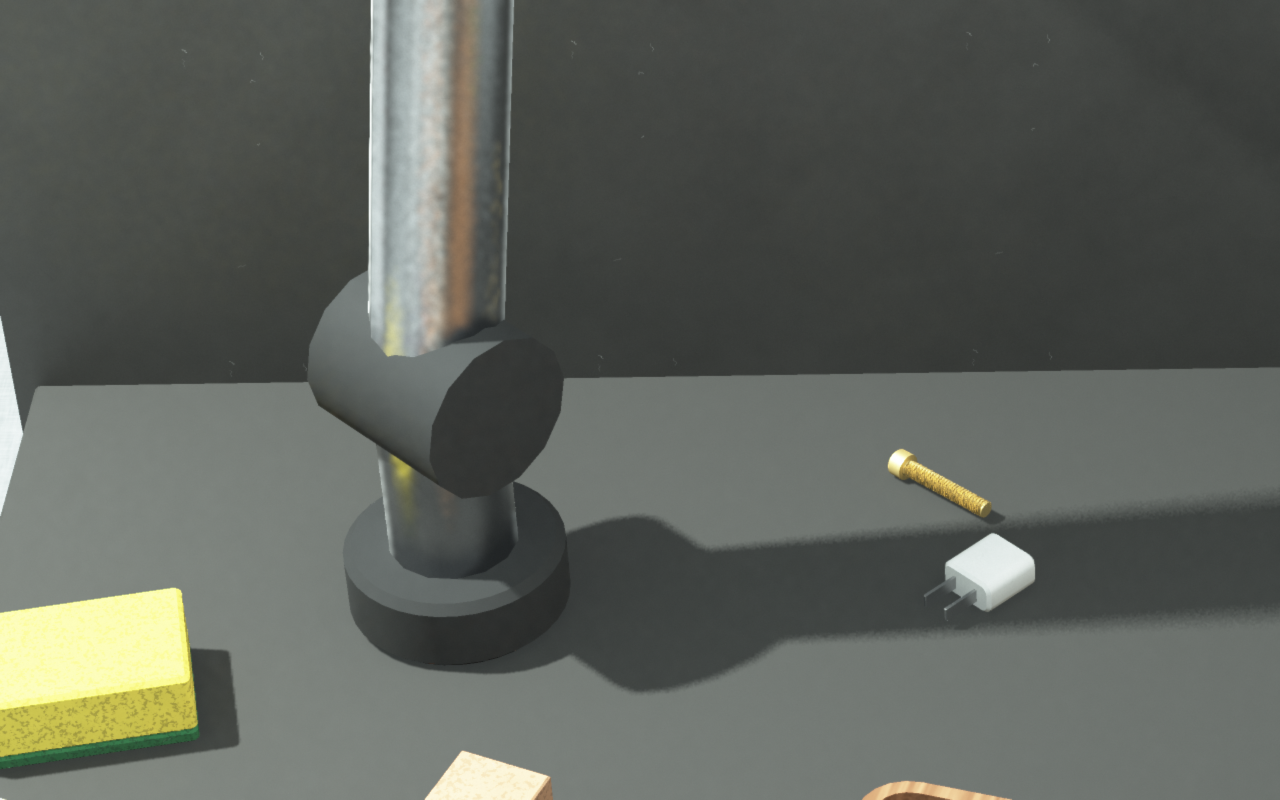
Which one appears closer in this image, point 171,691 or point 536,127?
point 171,691

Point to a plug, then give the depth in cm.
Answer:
(984, 576), 186.2 cm

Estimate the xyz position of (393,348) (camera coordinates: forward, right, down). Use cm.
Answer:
(179.0, -10.3, -2.1)

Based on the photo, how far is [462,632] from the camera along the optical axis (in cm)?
184.7

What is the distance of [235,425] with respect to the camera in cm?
200.8

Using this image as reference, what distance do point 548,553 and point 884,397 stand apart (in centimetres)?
21.2

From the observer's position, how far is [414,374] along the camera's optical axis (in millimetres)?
1783

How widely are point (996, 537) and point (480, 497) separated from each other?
23.0 cm

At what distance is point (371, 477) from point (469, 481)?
0.174 metres

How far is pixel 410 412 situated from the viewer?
70.13 inches

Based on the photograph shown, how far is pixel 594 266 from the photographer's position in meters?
1.980

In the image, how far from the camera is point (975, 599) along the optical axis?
73.44 inches

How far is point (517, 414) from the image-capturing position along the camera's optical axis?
180.7 cm

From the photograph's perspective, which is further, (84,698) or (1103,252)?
(1103,252)

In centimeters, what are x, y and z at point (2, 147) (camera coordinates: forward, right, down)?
(195.8, -29.1, -11.5)

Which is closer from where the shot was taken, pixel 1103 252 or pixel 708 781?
pixel 708 781

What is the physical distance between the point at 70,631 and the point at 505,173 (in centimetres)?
28.0

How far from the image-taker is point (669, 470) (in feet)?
6.433
